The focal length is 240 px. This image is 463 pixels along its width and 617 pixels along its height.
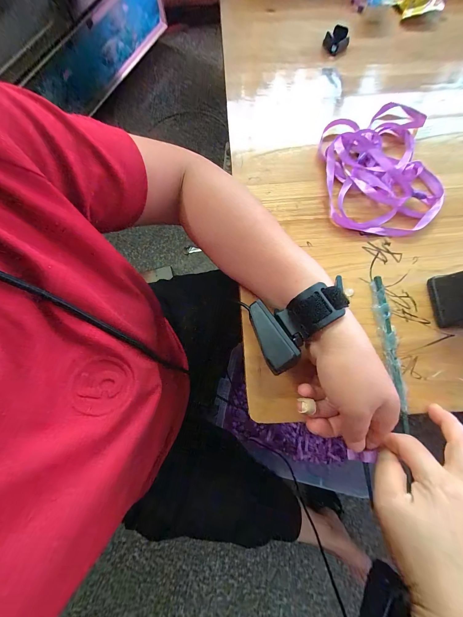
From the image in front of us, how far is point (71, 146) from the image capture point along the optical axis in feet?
0.62

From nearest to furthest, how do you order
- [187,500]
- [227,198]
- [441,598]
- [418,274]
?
[441,598] → [227,198] → [418,274] → [187,500]

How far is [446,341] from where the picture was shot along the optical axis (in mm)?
273

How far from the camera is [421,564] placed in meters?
0.16

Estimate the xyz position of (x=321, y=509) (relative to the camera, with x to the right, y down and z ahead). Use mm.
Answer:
(301, 674, 801)

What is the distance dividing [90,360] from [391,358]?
1.000ft

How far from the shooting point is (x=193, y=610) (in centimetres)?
77.4

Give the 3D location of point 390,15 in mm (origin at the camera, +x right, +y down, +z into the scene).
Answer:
(270, -496, 405)

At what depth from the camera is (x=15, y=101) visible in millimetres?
167

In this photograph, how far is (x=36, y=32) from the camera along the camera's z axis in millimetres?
1147

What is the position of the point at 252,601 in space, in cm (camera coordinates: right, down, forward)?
(7.0, 95.9, 78.3)

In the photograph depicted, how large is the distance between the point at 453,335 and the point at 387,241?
133 millimetres

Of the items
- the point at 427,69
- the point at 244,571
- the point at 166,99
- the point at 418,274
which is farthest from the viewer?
the point at 166,99

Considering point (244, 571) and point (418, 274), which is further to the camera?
point (244, 571)

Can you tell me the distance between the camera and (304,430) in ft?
2.40

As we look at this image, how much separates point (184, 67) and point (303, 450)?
2320mm

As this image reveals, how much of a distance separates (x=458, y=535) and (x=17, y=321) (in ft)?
1.10

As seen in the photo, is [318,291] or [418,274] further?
[418,274]

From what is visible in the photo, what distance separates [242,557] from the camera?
80.7 centimetres

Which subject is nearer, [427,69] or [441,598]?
[441,598]

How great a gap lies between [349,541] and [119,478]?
912mm

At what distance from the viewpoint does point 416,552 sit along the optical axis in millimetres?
162

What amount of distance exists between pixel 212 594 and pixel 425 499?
102.2 cm
